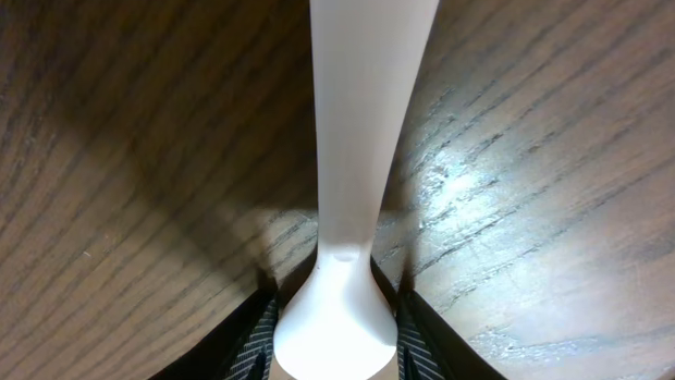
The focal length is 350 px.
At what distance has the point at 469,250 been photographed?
8.5 cm

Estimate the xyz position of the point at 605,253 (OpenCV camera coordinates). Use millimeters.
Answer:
(65, 15, 86)

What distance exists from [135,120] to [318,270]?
0.05 meters

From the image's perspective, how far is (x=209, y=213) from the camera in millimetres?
79

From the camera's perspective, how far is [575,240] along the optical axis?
0.08 meters

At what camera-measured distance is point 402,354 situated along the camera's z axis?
0.09 metres

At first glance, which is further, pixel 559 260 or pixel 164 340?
pixel 164 340

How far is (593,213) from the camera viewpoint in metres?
0.08

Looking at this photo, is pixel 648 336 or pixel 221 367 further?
pixel 648 336

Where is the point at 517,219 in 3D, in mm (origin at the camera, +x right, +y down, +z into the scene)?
(41, 7, 80)

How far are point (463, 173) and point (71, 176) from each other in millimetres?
82

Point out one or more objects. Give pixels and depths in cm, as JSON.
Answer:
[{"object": "white plastic utensil", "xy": [359, 112], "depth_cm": 6.3}]

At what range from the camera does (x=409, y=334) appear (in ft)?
0.26

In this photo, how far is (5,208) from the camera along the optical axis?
78 millimetres

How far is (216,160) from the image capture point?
7.1 centimetres

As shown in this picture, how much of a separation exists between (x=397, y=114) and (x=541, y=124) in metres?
0.03

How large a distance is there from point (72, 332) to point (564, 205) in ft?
0.46

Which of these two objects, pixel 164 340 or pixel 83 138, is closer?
pixel 83 138
